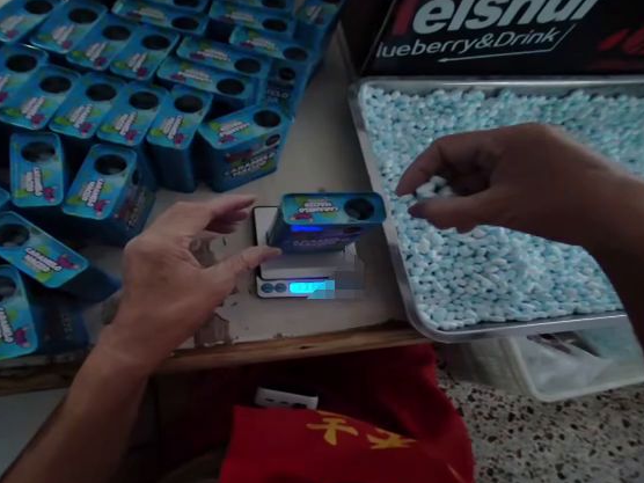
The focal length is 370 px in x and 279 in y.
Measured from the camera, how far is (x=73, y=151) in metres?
0.29

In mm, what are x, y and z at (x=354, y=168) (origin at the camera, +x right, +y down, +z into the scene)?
(35, -110, 453)

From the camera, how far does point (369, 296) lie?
379 mm

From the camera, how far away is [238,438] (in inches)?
9.41

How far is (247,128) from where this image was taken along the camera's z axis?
0.32 meters

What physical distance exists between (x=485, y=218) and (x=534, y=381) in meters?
0.89

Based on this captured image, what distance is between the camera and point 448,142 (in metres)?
0.24

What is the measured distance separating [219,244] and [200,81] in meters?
0.19

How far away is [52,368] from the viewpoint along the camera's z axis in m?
0.28

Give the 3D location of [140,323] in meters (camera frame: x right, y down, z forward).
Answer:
(-0.109, 0.065, 0.205)

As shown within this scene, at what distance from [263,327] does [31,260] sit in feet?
0.67

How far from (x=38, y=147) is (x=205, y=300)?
0.23 m

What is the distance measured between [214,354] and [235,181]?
0.22 meters

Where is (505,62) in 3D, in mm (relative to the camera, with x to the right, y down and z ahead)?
(206, -268, 485)

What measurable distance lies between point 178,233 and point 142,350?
9.7cm

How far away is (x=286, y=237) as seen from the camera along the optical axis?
315mm

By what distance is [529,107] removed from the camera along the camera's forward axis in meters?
0.53

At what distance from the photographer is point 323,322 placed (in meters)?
0.36
